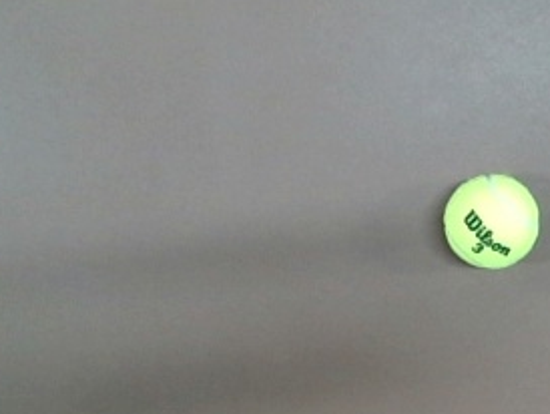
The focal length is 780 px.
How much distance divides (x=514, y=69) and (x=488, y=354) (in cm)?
21.7

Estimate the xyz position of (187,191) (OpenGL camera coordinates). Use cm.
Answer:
(-6.3, 1.0, -61.4)

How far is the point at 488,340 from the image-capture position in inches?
22.81

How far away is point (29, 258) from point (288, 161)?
21.6cm

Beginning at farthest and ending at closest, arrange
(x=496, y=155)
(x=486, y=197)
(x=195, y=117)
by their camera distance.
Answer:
(x=195, y=117), (x=496, y=155), (x=486, y=197)

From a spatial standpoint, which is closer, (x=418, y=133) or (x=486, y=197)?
(x=486, y=197)

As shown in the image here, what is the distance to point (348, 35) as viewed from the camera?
1.898ft

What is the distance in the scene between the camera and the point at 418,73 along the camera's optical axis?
571 millimetres

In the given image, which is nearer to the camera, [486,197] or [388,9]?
[486,197]

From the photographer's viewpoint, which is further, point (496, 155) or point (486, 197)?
point (496, 155)

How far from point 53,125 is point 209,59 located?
0.129 meters

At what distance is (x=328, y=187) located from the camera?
1.943 feet

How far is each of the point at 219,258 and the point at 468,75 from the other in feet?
0.765

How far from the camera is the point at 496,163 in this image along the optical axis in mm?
566

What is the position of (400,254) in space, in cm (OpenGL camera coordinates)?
(9.6, -3.6, -58.7)

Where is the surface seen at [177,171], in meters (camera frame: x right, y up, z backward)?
(-0.070, 0.025, -0.613)

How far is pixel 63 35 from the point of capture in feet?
2.033

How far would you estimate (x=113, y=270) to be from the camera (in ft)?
2.071

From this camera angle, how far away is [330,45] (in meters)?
0.582

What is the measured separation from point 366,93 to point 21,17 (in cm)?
25.9

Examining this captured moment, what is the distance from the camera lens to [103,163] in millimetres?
624

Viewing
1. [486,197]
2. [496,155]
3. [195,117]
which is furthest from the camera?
[195,117]

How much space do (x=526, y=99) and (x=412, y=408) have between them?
10.01 inches
